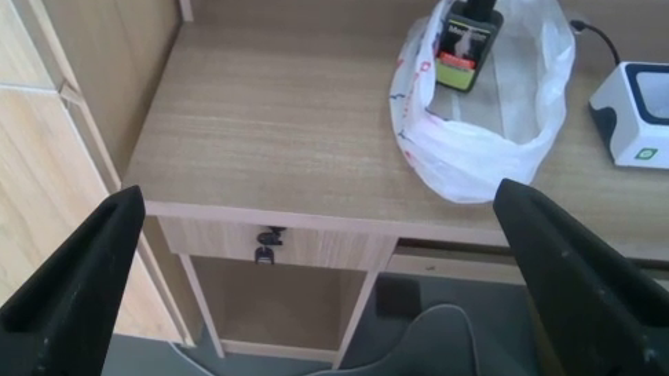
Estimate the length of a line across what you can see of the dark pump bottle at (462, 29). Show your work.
True size: about 6.0 cm
Opposite edges: (444, 23), (492, 41)
Size in the image = sqrt((492 - 444)^2 + (41 - 23)^2) = 51 px
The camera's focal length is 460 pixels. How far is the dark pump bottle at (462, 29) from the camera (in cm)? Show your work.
Depth = focal length * true size / size in the image = 460 * 6.0 / 51 = 54.1 cm
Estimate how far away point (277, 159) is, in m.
0.541
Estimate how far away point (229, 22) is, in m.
0.689
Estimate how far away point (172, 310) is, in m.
0.921
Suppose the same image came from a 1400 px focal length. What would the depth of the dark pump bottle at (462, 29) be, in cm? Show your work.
Depth = focal length * true size / size in the image = 1400 * 6.0 / 51 = 164.7 cm
